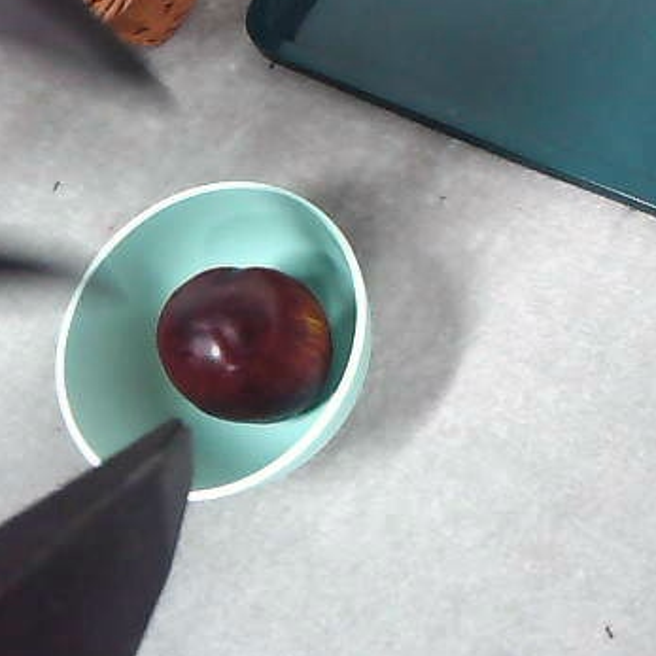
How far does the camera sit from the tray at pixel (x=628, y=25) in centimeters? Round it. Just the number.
38

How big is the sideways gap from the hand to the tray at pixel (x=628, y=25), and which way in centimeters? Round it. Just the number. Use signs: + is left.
-9

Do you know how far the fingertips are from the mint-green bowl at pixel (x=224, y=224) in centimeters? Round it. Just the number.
25

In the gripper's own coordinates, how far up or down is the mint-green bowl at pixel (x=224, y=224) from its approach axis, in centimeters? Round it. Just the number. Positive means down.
5

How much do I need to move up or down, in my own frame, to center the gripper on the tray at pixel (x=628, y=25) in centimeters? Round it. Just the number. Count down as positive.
-2

